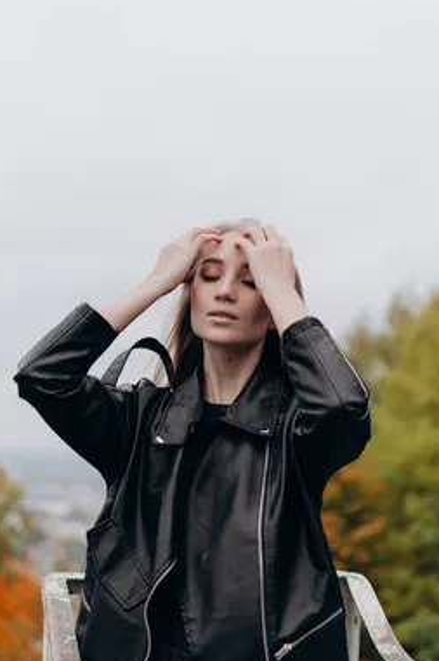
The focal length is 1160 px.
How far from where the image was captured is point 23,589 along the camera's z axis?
36053 millimetres

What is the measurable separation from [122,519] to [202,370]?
0.40m

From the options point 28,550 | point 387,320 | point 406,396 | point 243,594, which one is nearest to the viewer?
point 243,594

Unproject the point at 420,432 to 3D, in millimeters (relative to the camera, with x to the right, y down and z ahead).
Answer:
(4021, 2046, 23161)

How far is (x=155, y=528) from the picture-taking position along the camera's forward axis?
2.42 meters

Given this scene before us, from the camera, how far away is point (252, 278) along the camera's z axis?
2578mm

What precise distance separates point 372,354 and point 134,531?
30.1 metres

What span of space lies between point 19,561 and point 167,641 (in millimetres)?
41425

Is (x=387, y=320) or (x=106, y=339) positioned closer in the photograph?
(x=106, y=339)

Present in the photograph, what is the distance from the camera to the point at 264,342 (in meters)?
2.65

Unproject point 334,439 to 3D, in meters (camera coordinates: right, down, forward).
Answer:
(0.23, 0.22, 2.31)

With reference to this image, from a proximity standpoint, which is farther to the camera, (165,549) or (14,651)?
(14,651)

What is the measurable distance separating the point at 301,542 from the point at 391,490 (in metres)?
21.7

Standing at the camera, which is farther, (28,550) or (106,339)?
(28,550)

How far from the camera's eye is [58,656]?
2.00 metres

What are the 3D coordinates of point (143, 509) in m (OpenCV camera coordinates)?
(-0.16, 0.38, 2.46)

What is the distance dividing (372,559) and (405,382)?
4879mm

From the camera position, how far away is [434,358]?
24.8 meters

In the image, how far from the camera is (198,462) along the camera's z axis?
8.15 feet

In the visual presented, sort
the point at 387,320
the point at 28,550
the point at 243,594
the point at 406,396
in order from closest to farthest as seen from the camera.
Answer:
1. the point at 243,594
2. the point at 406,396
3. the point at 387,320
4. the point at 28,550

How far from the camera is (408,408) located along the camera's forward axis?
81.9 ft

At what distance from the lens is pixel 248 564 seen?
7.54 feet

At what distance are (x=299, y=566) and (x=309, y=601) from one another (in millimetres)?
79
